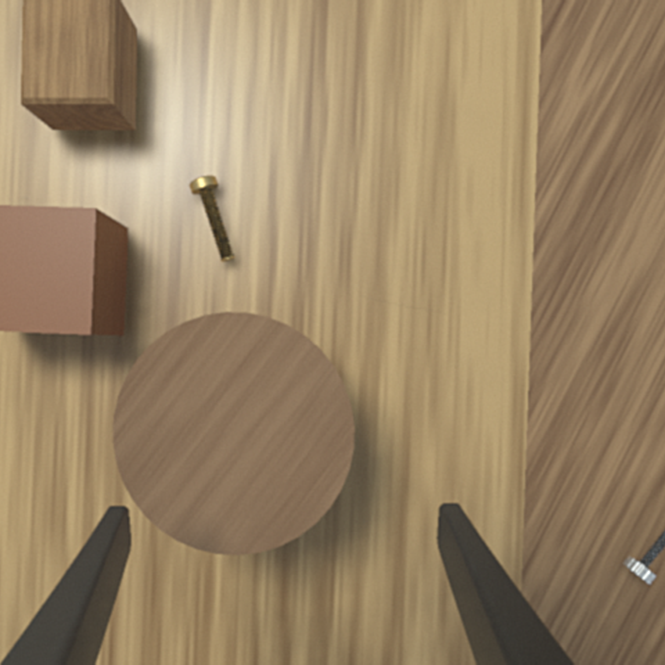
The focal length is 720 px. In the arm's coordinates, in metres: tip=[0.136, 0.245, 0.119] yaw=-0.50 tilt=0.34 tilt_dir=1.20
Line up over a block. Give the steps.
Block: at (79, 64)
Where the gripper would land: (289, 489)
Error right in the picture ~ -0.064 m
Error up in the picture ~ 0.122 m
Picture right, in the arm's axes = (cos(yaw), sin(yaw)) = (cos(-0.50), sin(-0.50)) = (0.878, -0.479)
Picture up, in the arm's axes = (-sin(yaw), cos(yaw)) = (0.479, 0.878)
Move = error right * picture right + error up * picture up = -0.064 * (0.878, -0.479) + 0.122 * (0.479, 0.878) = (0.002, 0.138) m
New position = tip + move = (0.136, 0.245) + (0.002, 0.138) = (0.138, 0.383) m
Length of the move = sqrt(0.002**2 + 0.138**2) = 0.138 m
Lined up already (within 0.02 m)? 0.138 >= 0.02, so no
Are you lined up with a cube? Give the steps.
Cube: at (46, 270)
Where the gripper would land: (289, 489)
Error right in the picture ~ -0.072 m
Error up in the picture ~ 0.059 m
Picture right, in the arm's axes = (cos(yaw), sin(yaw)) = (cos(-0.50), sin(-0.50)) = (0.878, -0.479)
Picture up, in the arm's axes = (-sin(yaw), cos(yaw)) = (0.479, 0.878)
Move = error right * picture right + error up * picture up = -0.072 * (0.878, -0.479) + 0.059 * (0.479, 0.878) = (-0.035, 0.086) m
New position = tip + move = (0.136, 0.245) + (-0.035, 0.086) = (0.101, 0.331) m
Length of the move = sqrt((-0.035)**2 + 0.086**2) = 0.093 m
Lined up (within 0.02 m)? 0.093 >= 0.02, so no
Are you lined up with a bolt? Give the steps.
Bolt: at (212, 214)
Where the gripper would land: (289, 489)
Error right in the picture ~ -0.027 m
Error up in the picture ~ 0.080 m
Picture right, in the arm's axes = (cos(yaw), sin(yaw)) = (cos(-0.50), sin(-0.50)) = (0.878, -0.479)
Picture up, in the arm's axes = (-sin(yaw), cos(yaw)) = (0.479, 0.878)
Move = error right * picture right + error up * picture up = -0.027 * (0.878, -0.479) + 0.080 * (0.479, 0.878) = (0.015, 0.083) m
New position = tip + move = (0.136, 0.245) + (0.015, 0.083) = (0.151, 0.328) m
Length of the move = sqrt(0.015**2 + 0.083**2) = 0.084 m
Lined up (within 0.02 m)? 0.084 >= 0.02, so no
